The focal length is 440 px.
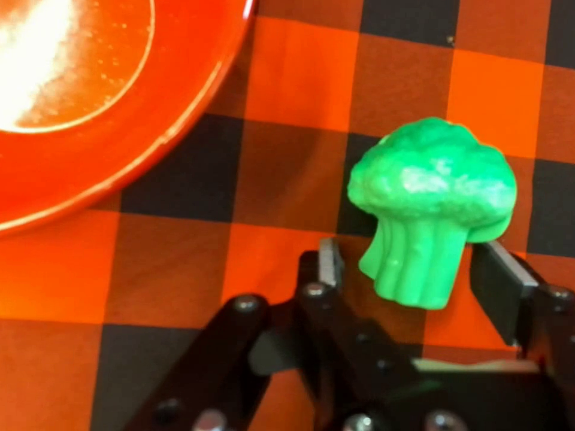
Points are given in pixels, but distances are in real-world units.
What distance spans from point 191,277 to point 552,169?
15.7 cm

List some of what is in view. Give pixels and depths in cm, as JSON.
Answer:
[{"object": "checkered table", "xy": [288, 167], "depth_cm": 17.5}, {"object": "green broccoli", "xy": [425, 191], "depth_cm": 11.8}]

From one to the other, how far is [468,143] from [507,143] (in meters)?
0.070

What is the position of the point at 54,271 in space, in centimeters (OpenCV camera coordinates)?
(-8.6, 2.1, 17.0)

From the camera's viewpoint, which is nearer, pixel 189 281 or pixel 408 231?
pixel 408 231

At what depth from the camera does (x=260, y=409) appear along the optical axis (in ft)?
0.572

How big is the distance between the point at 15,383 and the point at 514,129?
8.62 inches

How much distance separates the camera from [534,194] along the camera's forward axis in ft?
0.592

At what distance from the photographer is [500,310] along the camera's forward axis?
0.144 m

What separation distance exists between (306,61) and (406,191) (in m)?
0.082

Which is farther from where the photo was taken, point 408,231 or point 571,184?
point 571,184

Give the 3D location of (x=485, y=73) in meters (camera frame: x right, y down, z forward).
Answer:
(0.084, -0.060, 0.180)

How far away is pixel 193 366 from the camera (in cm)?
9.6

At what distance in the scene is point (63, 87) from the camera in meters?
0.168

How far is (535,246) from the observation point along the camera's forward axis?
0.591 ft

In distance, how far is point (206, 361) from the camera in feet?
0.319

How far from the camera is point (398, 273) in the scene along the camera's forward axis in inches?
5.21
